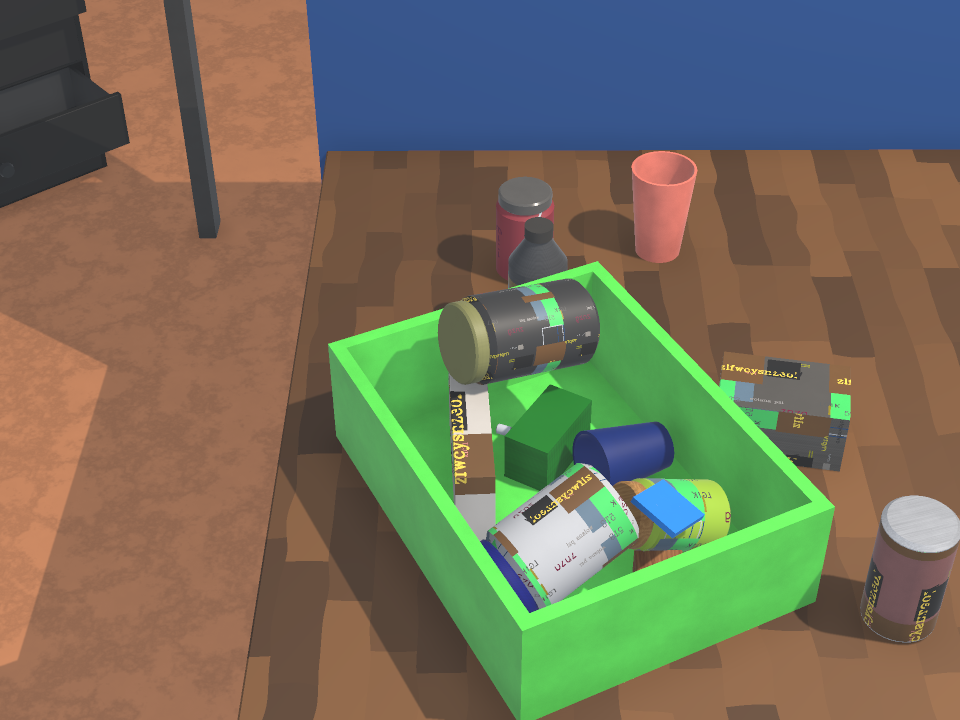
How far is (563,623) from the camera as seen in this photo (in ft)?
3.882

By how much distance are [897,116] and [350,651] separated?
104.8 centimetres

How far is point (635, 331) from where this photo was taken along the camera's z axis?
1.481 meters

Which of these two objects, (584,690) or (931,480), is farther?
(931,480)

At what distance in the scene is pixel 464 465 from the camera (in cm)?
133.7

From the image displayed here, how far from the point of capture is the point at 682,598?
4.071 ft

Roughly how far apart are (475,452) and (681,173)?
533mm

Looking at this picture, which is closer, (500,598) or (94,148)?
(500,598)

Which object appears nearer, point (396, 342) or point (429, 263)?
point (396, 342)

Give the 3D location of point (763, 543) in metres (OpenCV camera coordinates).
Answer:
(0.237, 0.153, 1.249)

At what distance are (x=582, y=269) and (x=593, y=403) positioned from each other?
0.139m

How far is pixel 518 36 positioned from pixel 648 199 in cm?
29.9

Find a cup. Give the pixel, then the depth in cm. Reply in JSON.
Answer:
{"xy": [625, 450], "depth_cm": 140.6}

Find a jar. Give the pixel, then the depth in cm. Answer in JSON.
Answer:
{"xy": [518, 332], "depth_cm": 138.2}

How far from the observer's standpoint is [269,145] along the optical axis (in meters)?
3.098

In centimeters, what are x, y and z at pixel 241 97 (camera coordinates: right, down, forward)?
(-51.9, -57.1, 325.2)

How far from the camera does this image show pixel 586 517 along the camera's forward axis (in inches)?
49.26

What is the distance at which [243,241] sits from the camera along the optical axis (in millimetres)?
2831

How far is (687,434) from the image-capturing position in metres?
1.445
